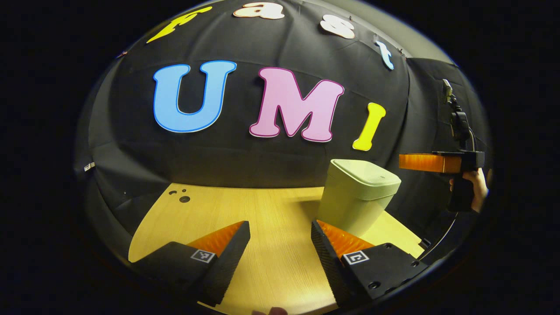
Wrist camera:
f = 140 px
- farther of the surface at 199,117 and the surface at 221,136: surface at 221,136
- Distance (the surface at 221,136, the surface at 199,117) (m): 0.115
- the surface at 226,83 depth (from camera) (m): 0.380
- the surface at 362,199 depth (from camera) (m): 0.298
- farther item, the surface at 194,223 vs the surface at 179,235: surface at 194,223
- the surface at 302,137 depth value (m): 0.558
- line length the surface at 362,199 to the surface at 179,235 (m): 0.566
